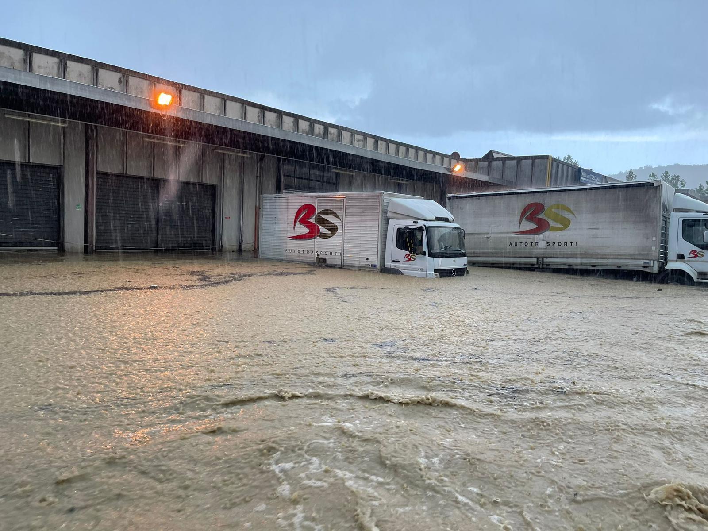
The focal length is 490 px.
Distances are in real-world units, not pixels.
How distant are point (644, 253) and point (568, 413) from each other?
43.5 feet

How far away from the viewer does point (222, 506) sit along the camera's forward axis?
7.93 ft

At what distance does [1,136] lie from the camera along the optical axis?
50.8 ft

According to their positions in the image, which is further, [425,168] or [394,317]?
[425,168]

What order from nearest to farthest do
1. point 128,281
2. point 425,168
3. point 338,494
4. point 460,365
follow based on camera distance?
point 338,494 < point 460,365 < point 128,281 < point 425,168

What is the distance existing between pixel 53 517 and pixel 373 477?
1.57 m

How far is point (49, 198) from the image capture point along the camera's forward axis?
16.6m

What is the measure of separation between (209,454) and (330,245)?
43.4 feet

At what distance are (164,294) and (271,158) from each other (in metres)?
14.8

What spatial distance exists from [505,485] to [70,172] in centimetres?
1818

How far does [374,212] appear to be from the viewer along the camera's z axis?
48.6ft

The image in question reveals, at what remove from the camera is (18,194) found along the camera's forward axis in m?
16.0

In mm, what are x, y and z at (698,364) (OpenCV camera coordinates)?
(3662, 1053, 5258)

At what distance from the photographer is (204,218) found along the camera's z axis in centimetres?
2106

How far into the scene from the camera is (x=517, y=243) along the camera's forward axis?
57.5 ft

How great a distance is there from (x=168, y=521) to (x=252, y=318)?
4685mm

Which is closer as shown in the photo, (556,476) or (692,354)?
(556,476)

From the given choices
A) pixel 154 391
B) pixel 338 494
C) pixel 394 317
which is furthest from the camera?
pixel 394 317

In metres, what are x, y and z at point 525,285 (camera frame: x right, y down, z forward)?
(4.45, 0.52, 12.78)

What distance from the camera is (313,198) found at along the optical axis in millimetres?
16469

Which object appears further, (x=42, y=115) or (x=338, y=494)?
(x=42, y=115)

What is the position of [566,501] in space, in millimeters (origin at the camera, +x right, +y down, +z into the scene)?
(1101, 1222, 2557)

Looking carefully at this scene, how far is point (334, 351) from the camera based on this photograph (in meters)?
5.28
